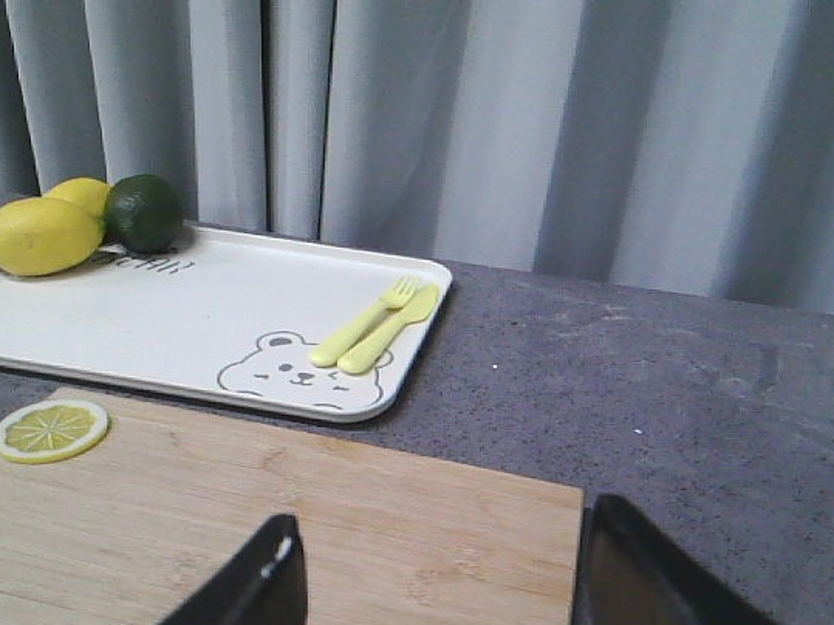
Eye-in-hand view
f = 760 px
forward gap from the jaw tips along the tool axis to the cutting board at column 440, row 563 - 0.209 meters
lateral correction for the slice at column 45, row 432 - left
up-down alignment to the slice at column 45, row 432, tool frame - down by 0.121 meters
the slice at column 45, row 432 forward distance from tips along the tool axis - 0.288 meters
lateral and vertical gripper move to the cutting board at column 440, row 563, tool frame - left by 0.003 meters; down by 0.152 meters
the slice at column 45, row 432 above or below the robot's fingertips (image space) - above
